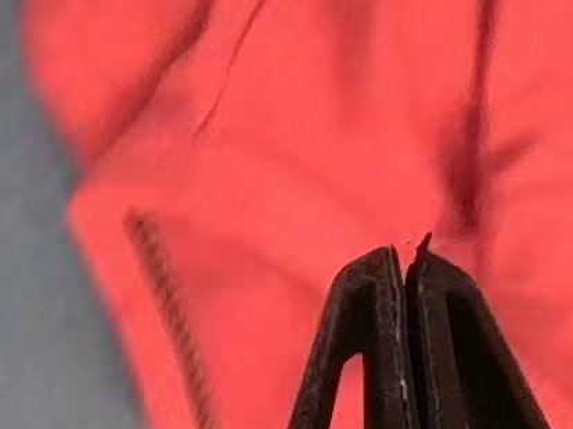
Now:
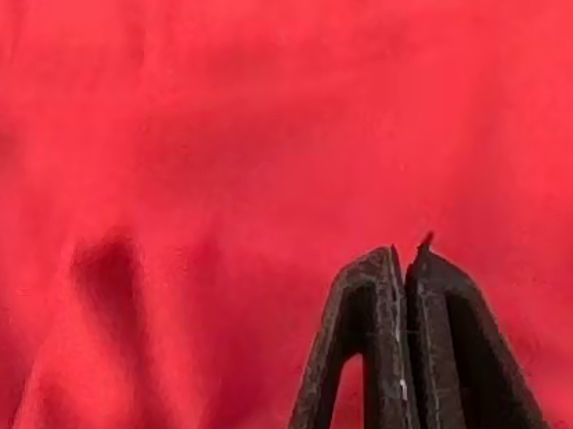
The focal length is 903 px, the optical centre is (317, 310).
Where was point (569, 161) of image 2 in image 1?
out of view
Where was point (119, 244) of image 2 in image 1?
out of view
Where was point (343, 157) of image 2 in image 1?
out of view
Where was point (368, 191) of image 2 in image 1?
out of view
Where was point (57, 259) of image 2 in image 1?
out of view
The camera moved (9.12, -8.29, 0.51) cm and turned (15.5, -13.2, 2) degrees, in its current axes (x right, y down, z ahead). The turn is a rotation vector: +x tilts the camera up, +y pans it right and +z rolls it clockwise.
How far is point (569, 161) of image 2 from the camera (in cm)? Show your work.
Match in image 1: out of view, so can't triangulate
Estimated depth ≈ 16.3 cm
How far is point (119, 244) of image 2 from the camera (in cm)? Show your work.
Match in image 1: out of view, so can't triangulate
Estimated depth ≈ 16.3 cm
